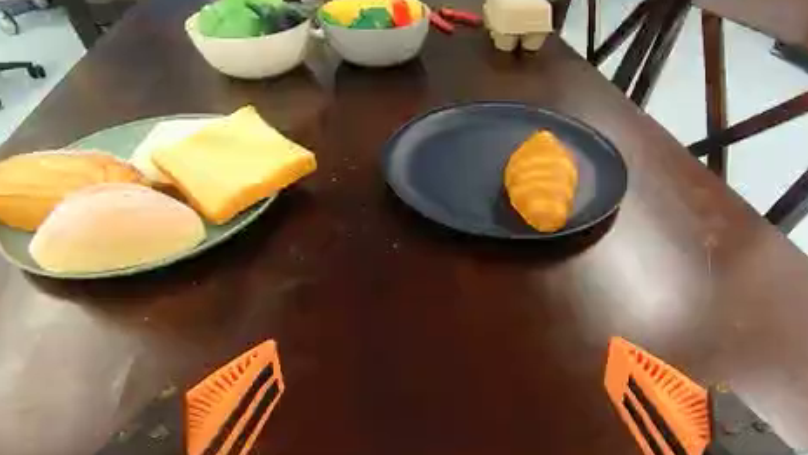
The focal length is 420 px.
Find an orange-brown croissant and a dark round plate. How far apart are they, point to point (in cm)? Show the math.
Orange-brown croissant: pixel (540, 173), depth ~ 39.1 cm
Dark round plate: pixel (444, 161), depth ~ 45.8 cm
Difference in the image plane ~ 9.5 cm
Depth difference = 45.8 - 39.1 = 6.7 cm
Straight-line distance = sqrt(difference in the image plane**2 + depth difference**2) = sqrt(9.5**2 + 6.7**2) = 11.6 cm
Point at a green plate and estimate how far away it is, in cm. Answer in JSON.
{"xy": [119, 140], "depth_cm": 45.6}
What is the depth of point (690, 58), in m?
2.685
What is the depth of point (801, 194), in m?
0.565
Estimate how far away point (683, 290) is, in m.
0.344
